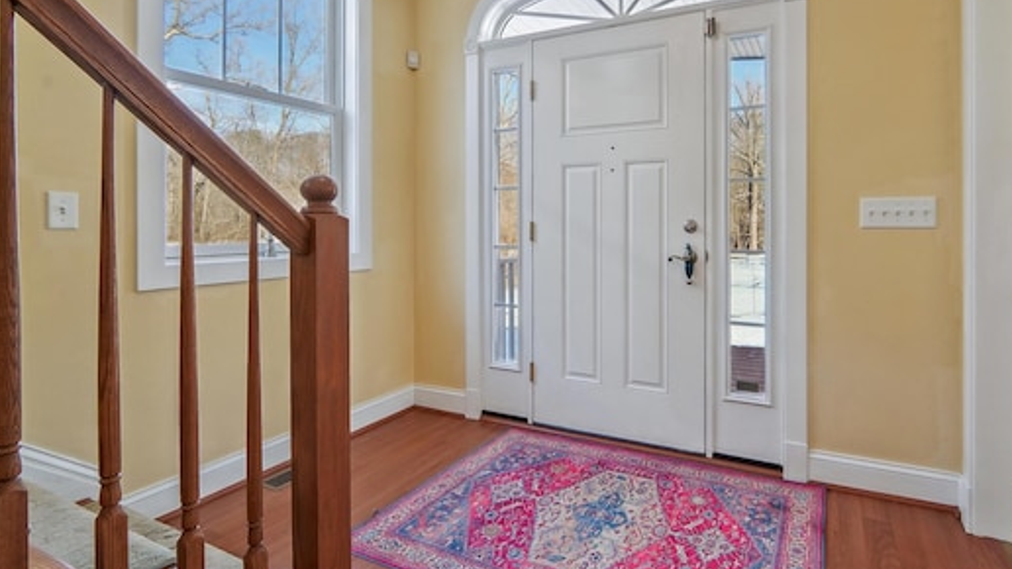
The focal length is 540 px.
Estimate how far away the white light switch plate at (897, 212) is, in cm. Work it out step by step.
Endpoints: (859, 212), (936, 212)
True size ≈ 30.6 cm
Size in the image = 936 - 859 = 77 px
Depth = focal length * true size / size in the image = 540 * 30.6 / 77 = 214.6 cm
